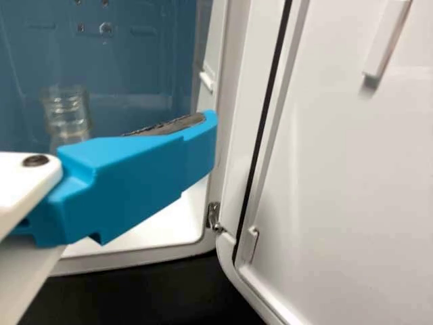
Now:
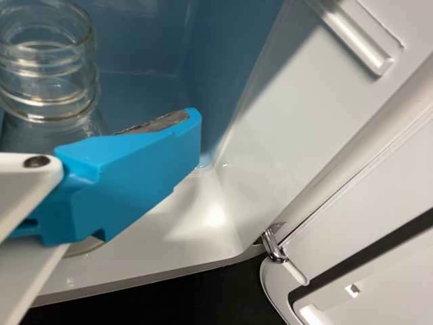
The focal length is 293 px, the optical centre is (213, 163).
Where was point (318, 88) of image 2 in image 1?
[205, 110]
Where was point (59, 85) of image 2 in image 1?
[72, 117]
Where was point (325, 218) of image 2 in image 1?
[227, 185]
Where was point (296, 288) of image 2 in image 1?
[233, 250]
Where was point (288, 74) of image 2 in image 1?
[199, 109]
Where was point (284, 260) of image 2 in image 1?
[221, 229]
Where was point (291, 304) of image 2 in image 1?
[234, 266]
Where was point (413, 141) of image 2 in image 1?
[237, 120]
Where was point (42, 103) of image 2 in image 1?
[66, 126]
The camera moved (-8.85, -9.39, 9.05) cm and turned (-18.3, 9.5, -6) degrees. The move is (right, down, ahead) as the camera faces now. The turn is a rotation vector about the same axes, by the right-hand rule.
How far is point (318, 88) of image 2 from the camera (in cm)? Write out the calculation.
Same point in image 1: (205, 110)
Lens distortion: small
Corrected for the turn = (205, 110) rotated by (18.3, -9.5, 6) degrees = (163, -2)
Shift in x = 163 - 318 = -155 px
Pixels from centre = 163 - 213 = -50 px
Depth = (focal length * move right - pixels from centre * move ahead) / shift = (293 * (-8.85) - (-50) * 9.05) / (-155) = (-2593.05 - (-452.5)) / (-155) = -2140.55 / (-155) = 13.8 cm
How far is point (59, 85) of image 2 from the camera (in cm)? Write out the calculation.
Same point in image 1: (72, 117)
Lens distortion: small
Corrected for the turn = (72, 117) rotated by (18.3, -9.5, 6) degrees = (-5, -22)
Shift in y = -22 - 85 = -107 px
Pixels from centre = -22 - 163 = -185 px
Depth = (focal length * move down - pixels from centre * move ahead) / shift = (293 * (-9.39) - (-185) * 9.05) / (-107) = (-2751.27 - (-1674.25)) / (-107) = -1077.02 / (-107) = 10.1 cm
